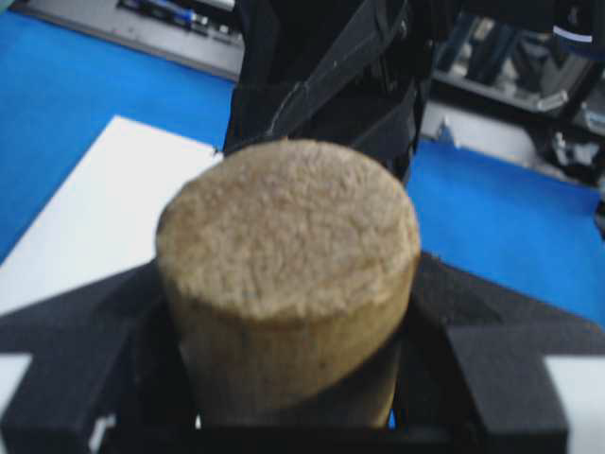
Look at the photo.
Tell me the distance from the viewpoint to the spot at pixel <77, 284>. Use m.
0.12 meters
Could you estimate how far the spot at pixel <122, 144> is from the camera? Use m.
0.53 meters
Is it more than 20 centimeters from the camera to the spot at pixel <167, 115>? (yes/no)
Yes
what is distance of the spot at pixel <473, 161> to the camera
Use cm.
67 centimeters
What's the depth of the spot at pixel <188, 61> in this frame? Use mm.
658 millimeters
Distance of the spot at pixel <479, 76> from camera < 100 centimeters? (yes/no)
No
